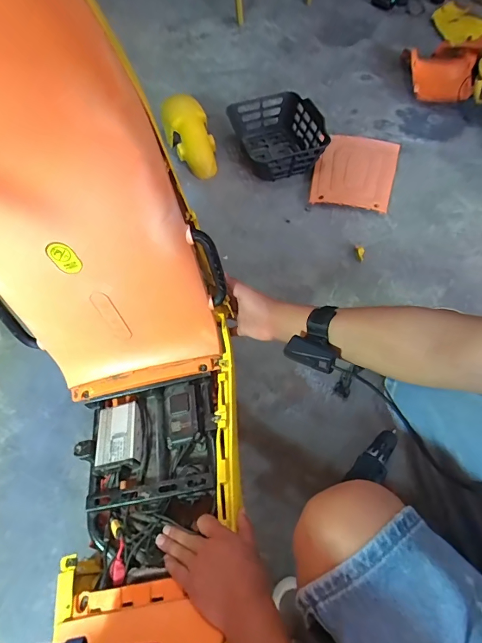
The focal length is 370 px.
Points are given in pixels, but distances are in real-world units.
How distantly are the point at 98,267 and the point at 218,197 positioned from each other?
28.77 inches

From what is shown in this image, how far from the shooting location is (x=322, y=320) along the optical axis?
520 millimetres

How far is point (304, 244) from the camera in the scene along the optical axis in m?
1.08

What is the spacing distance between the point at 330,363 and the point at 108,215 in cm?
34.1

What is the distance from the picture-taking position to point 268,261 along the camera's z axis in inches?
41.00

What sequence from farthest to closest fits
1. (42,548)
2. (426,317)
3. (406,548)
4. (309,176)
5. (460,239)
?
(309,176) > (460,239) > (42,548) > (426,317) > (406,548)

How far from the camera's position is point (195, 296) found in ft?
1.88

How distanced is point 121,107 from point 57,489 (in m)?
0.74

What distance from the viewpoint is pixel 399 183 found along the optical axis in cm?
117.4

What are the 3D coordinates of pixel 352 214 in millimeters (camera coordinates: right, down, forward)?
(338, -324, 1111)

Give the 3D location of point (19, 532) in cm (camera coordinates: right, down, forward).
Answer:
(-43.8, 41.7, 72.6)

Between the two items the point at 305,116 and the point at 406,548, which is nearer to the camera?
the point at 406,548

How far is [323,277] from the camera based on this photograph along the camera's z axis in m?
1.02

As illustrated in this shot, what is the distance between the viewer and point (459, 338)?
1.287ft

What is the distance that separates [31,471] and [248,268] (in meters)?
0.71

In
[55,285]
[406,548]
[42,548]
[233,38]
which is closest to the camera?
[406,548]

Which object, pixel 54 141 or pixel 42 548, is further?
pixel 42 548

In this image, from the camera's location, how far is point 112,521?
540mm

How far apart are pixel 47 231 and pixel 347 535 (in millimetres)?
461

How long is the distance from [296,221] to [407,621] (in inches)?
38.78

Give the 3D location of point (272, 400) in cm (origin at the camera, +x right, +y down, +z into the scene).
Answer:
(7.2, 18.1, 84.7)

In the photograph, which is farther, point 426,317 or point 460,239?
point 460,239

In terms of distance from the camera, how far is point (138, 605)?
1.485ft
